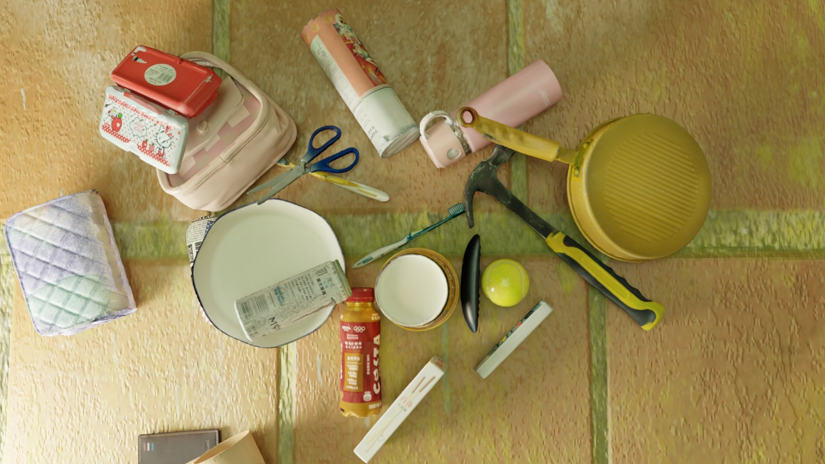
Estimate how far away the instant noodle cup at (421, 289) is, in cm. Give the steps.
Opposite edges: (373, 290), (459, 290)
Real size across the line of sight ≈ 11.5 cm
Size in the image = 459 − 373 = 86 px
Focal length ≈ 590 px
Depth = focal length × real size ÷ size in the image = 590 × 11.5 ÷ 86 = 78.9 cm
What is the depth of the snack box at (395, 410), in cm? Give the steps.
Opposite edges: (442, 360), (358, 457)
Real size across the line of sight ≈ 17.4 cm
Size in the image = √((442 − 358)² + (457 − 360)²) = 128 px
Depth = focal length × real size ÷ size in the image = 590 × 17.4 ÷ 128 = 80.2 cm
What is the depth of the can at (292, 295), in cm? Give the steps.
Opposite edges: (239, 323), (346, 277)
Real size across the line of sight ≈ 15.4 cm
Size in the image = √((346 − 239)² + (323 − 277)²) = 116 px
Depth = focal length × real size ÷ size in the image = 590 × 15.4 ÷ 116 = 78.3 cm
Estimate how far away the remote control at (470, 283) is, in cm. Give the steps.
Opposite edges: (475, 234), (471, 331)
Real size across the line of sight ≈ 13.5 cm
Size in the image = √((475 − 471)² + (331 − 234)²) = 97 px
Depth = focal length × real size ÷ size in the image = 590 × 13.5 ÷ 97 = 82.1 cm
